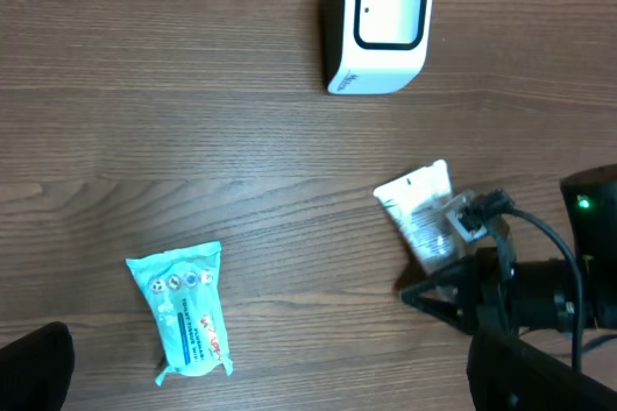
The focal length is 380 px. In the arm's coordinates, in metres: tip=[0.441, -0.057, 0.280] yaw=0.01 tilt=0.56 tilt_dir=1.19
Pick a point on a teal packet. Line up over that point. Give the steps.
Teal packet: pixel (176, 274)
Spot straight below the gripper: (199, 262)
Gap right in the image ≈ -0.021 m
Gap up in the image ≈ -0.011 m
Image right, in the arm's axes = (cos(yaw), sin(yaw)) = (cos(0.01), sin(0.01)) = (1.000, 0.010)
Image up, in the arm's axes = (-sin(yaw), cos(yaw)) = (-0.010, 1.000)
Move = gap right × image right + gap up × image up = -0.021 × (1.000, 0.010) + (-0.011) × (-0.010, 1.000) = (-0.021, -0.011) m
Goal = tip + move = (0.441, -0.057) + (-0.021, -0.011) = (0.420, -0.068) m
Length of the move = √((-0.021)² + (-0.011)²) = 0.024 m
Already lined up (within 0.02 m)? 0.024 ≥ 0.02, so no
